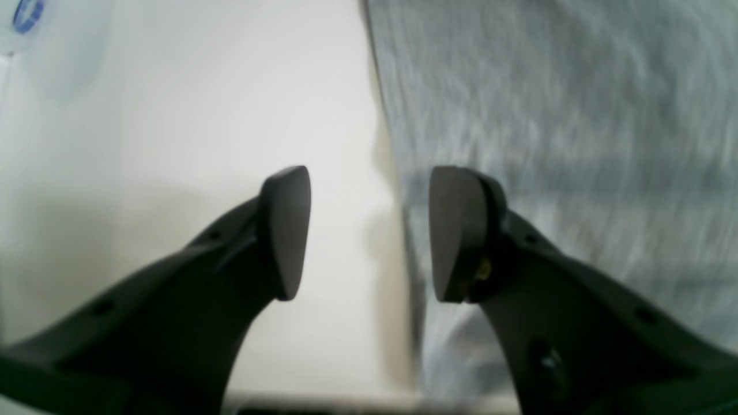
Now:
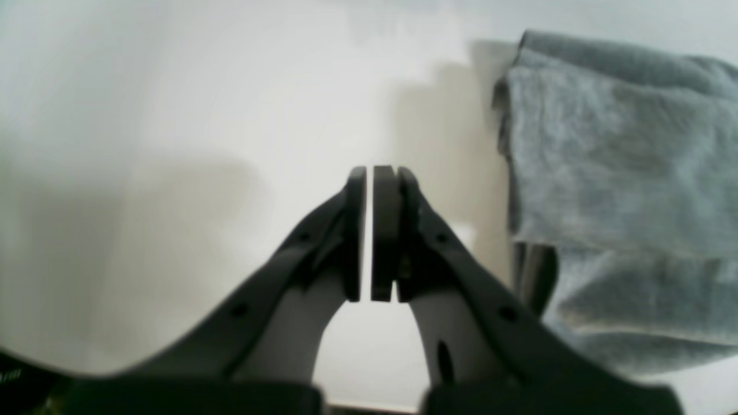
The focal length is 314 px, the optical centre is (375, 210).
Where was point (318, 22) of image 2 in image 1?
[294, 93]
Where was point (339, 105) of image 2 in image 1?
[317, 156]
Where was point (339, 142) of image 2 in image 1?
[320, 186]
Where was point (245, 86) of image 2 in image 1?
[245, 152]
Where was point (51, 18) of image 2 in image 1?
[103, 122]
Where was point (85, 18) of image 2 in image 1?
[126, 118]
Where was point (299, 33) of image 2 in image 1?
[281, 104]
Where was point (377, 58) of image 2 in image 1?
[342, 114]
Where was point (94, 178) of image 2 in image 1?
[144, 238]
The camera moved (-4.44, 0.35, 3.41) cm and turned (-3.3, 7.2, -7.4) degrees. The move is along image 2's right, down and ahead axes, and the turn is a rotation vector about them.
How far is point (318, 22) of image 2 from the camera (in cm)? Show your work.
In image 1: (294, 93)
Lens distortion: small
Corrected for the turn = (294, 93) rotated by (3.3, -7.2, 7.4) degrees = (266, 54)
Shift in x = 266 - 318 = -52 px
Pixels from centre = 266 - 375 = -109 px
Depth = (focal length × move right - pixels from centre × move ahead) / shift = (314 × (-4.44) - (-109) × 3.41) / (-52) = (-1394.16 - (-371.69)) / (-52) = -1022.47 / (-52) = 19.7 cm
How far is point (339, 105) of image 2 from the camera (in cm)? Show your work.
In image 1: (317, 156)
Lens distortion: small
Corrected for the turn = (317, 156) rotated by (3.3, -7.2, 7.4) degrees = (283, 125)
Shift in x = 283 - 339 = -56 px
Pixels from centre = 283 - 375 = -92 px
Depth = (focal length × move right - pixels from centre × move ahead) / shift = (314 × (-4.44) - (-92) × 3.41) / (-56) = (-1394.16 - (-313.72)) / (-56) = -1080.44 / (-56) = 19.3 cm
